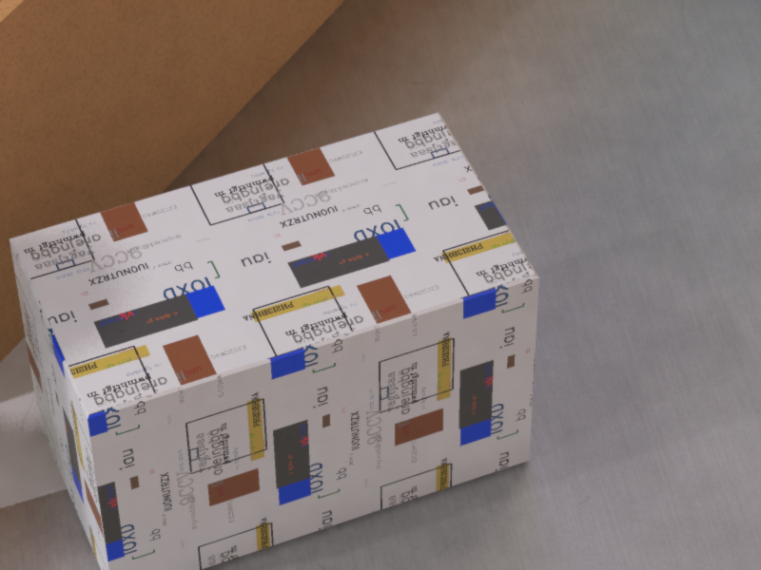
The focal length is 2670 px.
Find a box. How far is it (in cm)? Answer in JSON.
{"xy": [280, 348], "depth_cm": 69.3}
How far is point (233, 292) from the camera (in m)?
0.71
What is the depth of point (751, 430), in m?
0.78
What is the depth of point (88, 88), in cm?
77.6
